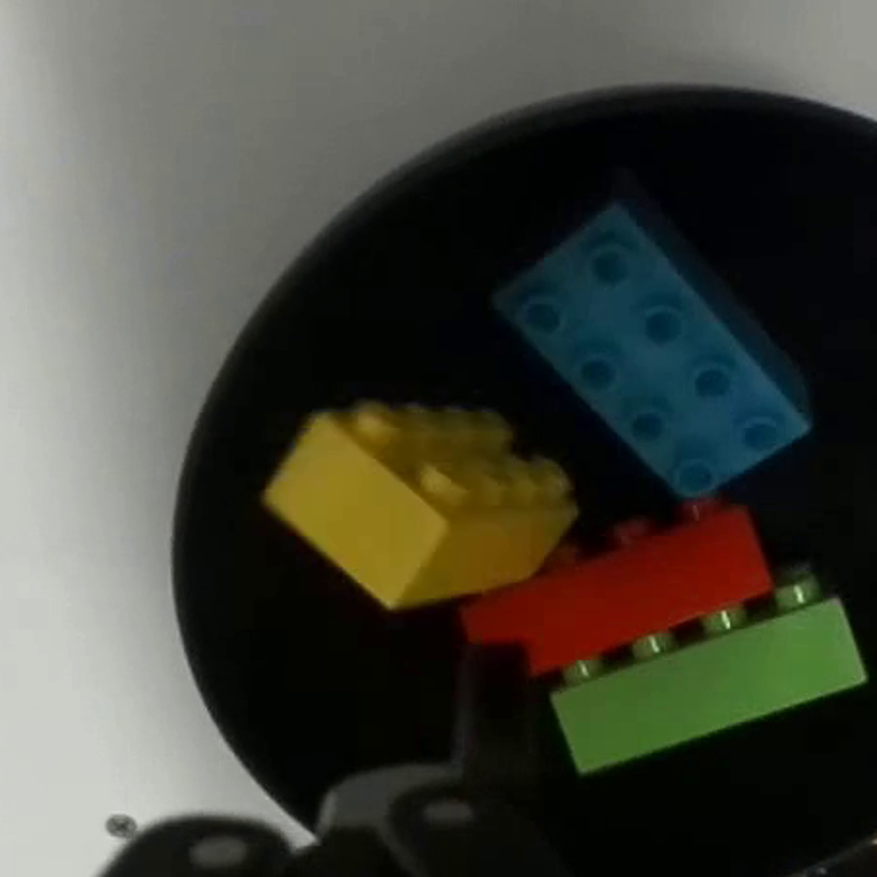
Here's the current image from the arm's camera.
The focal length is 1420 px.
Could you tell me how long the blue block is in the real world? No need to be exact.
End to end, the blue block spans about 6 centimeters.
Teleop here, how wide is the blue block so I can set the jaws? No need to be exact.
Edge to edge, the blue block spans 3 centimeters.
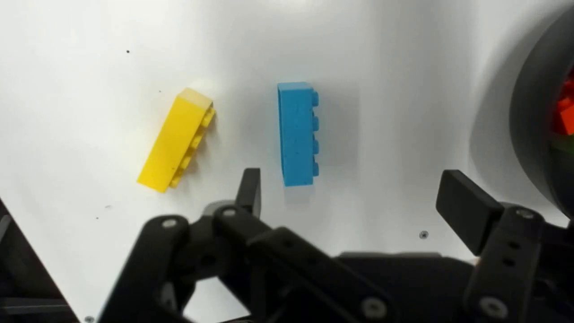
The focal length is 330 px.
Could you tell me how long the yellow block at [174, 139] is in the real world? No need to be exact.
End to end, the yellow block at [174, 139] spans about 7 centimeters.
